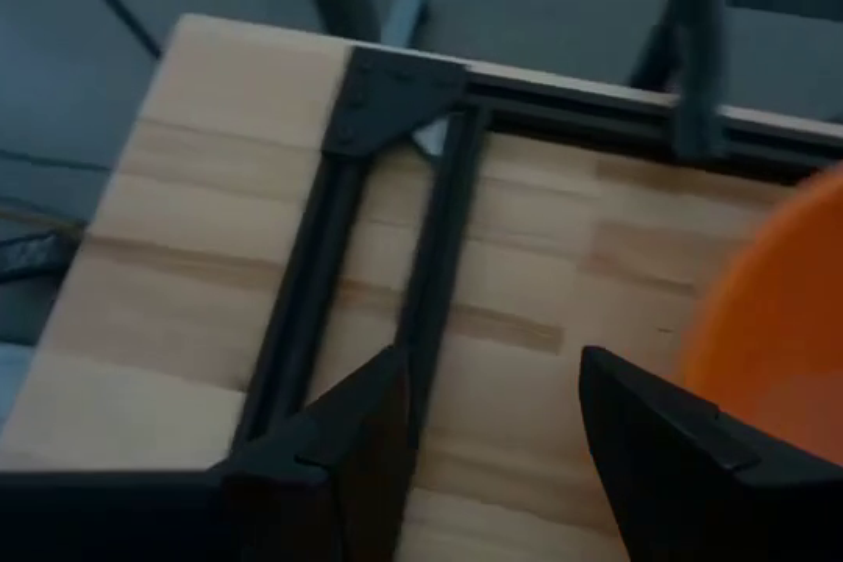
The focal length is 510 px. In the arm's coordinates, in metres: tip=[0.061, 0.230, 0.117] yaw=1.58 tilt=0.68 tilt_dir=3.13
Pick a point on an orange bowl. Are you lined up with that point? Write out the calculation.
Orange bowl: at (829, 297)
Spot straight below the gripper: (479, 419)
Gap right in the picture ≈ 0.130 m
Gap up in the picture ≈ 0.040 m
Picture right, in the arm's axes = (cos(yaw), sin(yaw)) = (cos(1.58), sin(1.58)) = (-0.009, 1.000)
Picture up, in the arm's axes = (-sin(yaw), cos(yaw)) = (-1.000, -0.009)
Move = gap right × picture right + gap up × picture up = 0.130 × (-0.009, 1.000) + 0.040 × (-1.000, -0.009) = (-0.041, 0.130) m
New position = tip + move = (0.061, 0.230) + (-0.041, 0.130) = (0.020, 0.360) m
Distance to move = √((-0.041)² + 0.130²) = 0.136 m
Lined up (within 0.02 m)? 0.136 ≥ 0.02, so no
